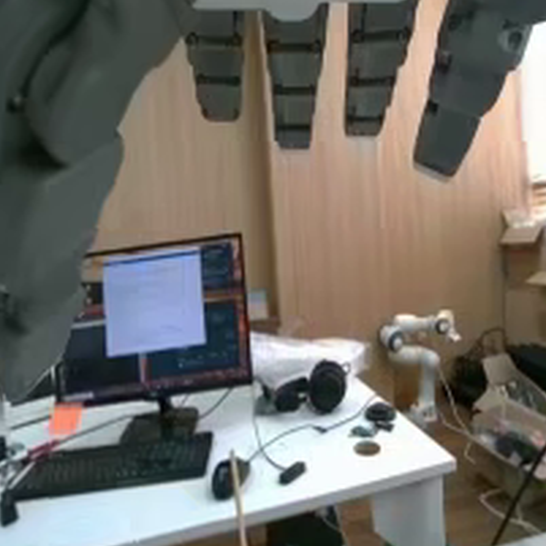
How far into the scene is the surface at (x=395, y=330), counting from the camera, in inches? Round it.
99 in.
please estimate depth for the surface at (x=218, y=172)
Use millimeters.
2633 mm.
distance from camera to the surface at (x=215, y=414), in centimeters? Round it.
108 cm.
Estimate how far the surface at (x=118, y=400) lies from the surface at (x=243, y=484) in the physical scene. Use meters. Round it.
0.43 m.
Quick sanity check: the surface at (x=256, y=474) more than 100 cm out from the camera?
No.
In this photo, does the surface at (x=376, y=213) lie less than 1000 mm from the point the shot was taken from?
No.
